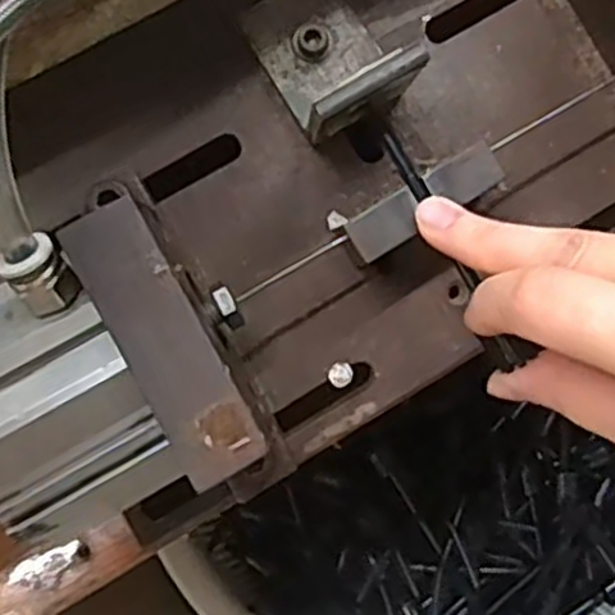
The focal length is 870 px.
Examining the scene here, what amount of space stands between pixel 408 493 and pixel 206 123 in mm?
243

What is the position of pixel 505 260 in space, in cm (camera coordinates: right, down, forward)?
(5.3, -1.3, 22.8)

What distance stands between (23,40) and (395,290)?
5.85 inches

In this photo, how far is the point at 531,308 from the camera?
0.20 metres

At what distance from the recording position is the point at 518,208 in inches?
11.16

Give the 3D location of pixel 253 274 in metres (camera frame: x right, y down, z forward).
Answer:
(-0.017, -0.011, 0.280)

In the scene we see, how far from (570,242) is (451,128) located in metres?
0.08

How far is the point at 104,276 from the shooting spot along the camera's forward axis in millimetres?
209

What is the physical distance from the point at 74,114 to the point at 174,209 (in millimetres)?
44

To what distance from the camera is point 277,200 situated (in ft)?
0.92

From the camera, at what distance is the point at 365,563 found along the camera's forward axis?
0.46 metres

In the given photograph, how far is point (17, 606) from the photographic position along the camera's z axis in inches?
11.82

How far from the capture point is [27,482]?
231mm

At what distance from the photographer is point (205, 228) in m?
0.28

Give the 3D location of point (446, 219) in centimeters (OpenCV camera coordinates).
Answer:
(4.0, -2.5, 24.3)

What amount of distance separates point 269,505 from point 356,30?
0.28 m

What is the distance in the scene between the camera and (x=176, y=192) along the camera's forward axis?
279 millimetres
